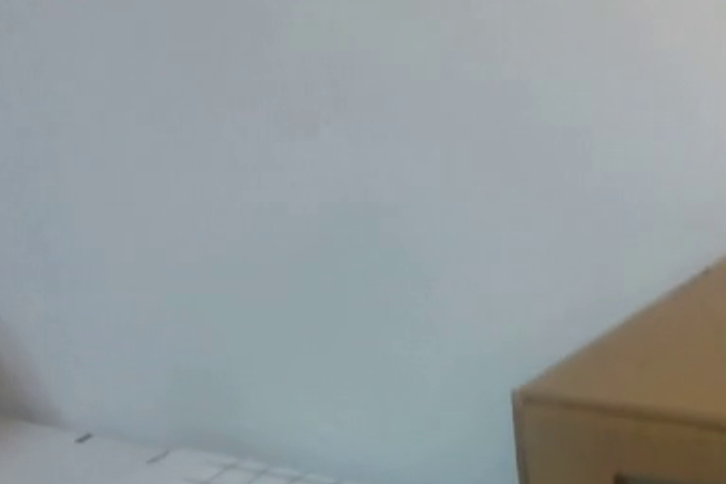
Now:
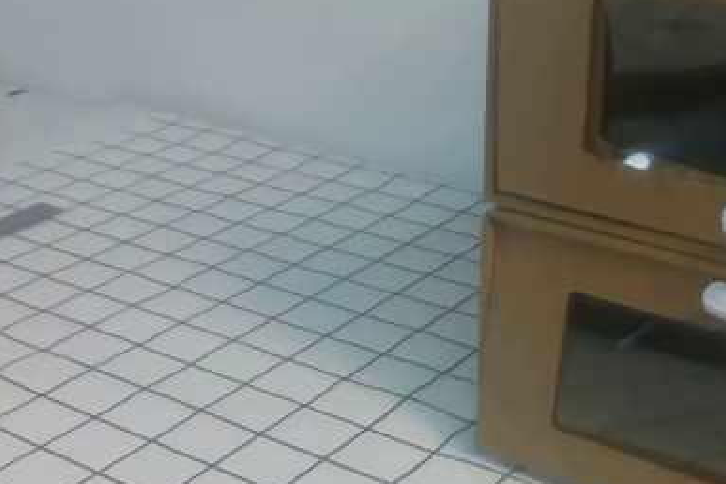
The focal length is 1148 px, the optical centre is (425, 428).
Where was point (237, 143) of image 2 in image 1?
[292, 482]
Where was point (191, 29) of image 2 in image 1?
[242, 382]
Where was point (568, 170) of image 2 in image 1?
out of view
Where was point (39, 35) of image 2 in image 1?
[102, 389]
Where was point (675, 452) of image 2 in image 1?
out of view
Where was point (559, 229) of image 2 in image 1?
out of view
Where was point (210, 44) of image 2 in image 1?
[261, 394]
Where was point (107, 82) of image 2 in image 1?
[167, 428]
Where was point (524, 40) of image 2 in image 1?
out of view
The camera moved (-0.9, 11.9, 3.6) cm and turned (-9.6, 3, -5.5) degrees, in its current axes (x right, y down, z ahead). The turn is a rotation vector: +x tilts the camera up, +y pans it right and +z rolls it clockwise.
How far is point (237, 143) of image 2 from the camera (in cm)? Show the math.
Match in image 1: (292, 482)
Lens distortion: small
Corrected for the turn = (292, 482) rotated by (9.6, -3, 5.5) degrees = (234, 273)
Shift in y = 273 - 143 = 130 px
Pixels from centre = 273 - 428 = -155 px
Depth = (focal length * move down - pixels from centre * move ahead) / shift = (1148 * 11.9 - (-155) * 3.6) / 130 = (13661.2 - (-558)) / 130 = 14219.2 / 130 = 109.4 cm
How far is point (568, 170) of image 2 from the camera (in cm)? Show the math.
Match in image 1: out of view, so can't triangulate
Depth: about 51.6 cm
